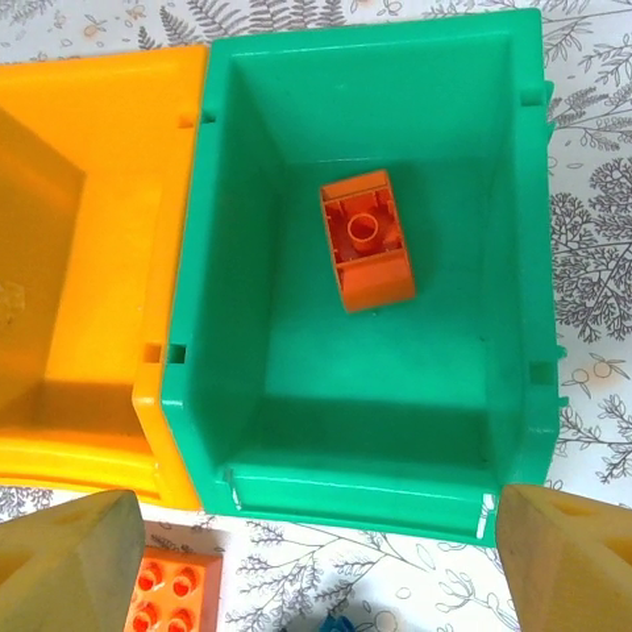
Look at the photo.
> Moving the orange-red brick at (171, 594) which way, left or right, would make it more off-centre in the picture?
left
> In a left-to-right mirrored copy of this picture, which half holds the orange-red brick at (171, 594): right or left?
right
